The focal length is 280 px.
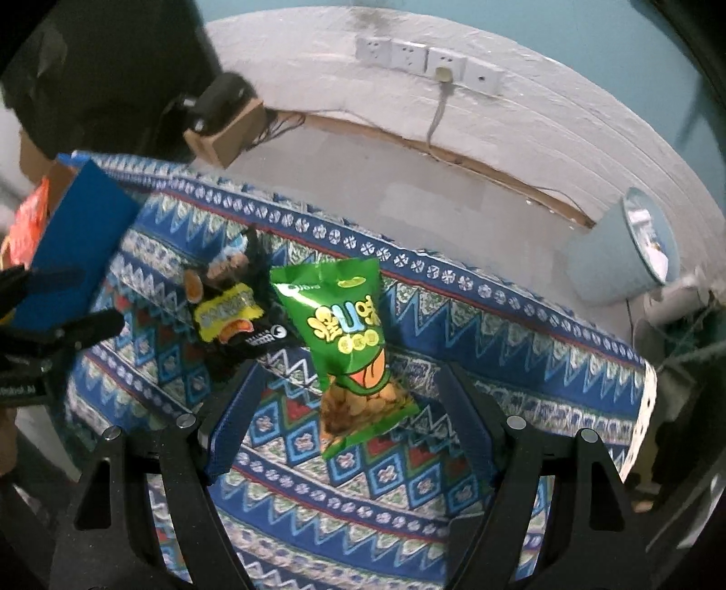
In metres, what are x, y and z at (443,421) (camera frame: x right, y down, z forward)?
(0.072, 0.101, 0.196)

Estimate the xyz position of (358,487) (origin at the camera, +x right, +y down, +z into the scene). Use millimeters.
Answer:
(6, 157, 188)

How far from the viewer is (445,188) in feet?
2.229

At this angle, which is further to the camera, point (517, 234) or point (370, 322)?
point (517, 234)

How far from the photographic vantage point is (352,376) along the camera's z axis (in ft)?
0.514

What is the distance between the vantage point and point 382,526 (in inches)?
6.85

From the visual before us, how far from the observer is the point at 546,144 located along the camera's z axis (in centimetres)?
48.3

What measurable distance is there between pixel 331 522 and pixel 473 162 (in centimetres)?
82.3

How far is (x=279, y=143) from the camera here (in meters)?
0.772

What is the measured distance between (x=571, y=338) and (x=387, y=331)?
16.2 centimetres

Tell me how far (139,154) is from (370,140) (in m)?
0.708

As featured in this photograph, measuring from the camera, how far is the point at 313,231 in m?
0.225

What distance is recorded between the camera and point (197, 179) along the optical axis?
0.818ft

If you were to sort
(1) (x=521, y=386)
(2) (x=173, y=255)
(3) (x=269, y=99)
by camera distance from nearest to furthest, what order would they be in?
(1) (x=521, y=386) < (2) (x=173, y=255) < (3) (x=269, y=99)

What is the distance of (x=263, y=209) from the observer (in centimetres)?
23.3

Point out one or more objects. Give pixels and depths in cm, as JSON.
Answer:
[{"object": "green snack bag", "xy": [349, 336], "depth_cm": 15.9}, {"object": "patterned tablecloth", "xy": [499, 344], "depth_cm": 19.3}]

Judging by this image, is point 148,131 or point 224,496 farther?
point 148,131

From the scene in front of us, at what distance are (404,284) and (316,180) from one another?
60.6cm
